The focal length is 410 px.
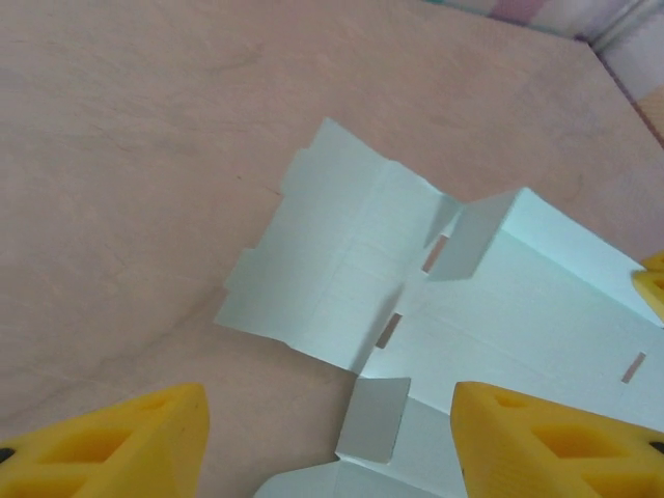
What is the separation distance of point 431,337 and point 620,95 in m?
0.601

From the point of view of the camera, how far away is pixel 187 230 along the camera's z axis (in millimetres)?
220

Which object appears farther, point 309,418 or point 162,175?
point 162,175

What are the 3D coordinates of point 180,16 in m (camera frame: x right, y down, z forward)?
(-0.106, -0.170, 0.293)

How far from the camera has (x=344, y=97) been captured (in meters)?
0.327

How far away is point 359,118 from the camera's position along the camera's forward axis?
1.057 ft

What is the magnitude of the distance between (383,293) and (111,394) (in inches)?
5.22

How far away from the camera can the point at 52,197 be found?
0.653ft

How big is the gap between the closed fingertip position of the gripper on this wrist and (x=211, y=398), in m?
0.114

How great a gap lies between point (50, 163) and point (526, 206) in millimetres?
230

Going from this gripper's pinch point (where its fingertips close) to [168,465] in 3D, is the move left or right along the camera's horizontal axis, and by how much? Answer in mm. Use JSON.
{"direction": "left", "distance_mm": 29}

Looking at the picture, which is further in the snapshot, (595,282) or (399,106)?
(399,106)

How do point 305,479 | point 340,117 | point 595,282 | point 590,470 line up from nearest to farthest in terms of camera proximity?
point 590,470 → point 305,479 → point 595,282 → point 340,117

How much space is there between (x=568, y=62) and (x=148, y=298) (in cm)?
63.1

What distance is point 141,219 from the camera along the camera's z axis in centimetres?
21.3

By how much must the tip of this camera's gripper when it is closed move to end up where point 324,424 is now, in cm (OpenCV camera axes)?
(-0.2, 5.2, 11.0)

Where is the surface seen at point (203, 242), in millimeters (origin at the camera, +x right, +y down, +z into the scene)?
(-66, -4, 221)

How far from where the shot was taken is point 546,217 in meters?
0.174

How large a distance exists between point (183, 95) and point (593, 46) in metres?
0.710

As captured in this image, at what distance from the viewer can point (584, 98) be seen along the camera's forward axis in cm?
53.2

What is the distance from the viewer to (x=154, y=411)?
7.5cm

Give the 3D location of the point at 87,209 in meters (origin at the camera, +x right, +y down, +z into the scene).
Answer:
(-0.120, -0.021, 0.204)

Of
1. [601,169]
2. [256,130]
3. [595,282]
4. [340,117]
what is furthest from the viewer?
[601,169]

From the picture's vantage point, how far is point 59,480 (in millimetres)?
57

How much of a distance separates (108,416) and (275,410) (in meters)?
0.133

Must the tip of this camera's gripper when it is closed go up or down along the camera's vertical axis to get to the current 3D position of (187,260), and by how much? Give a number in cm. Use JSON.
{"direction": "up", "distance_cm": 3.0}

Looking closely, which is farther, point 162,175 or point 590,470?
point 162,175
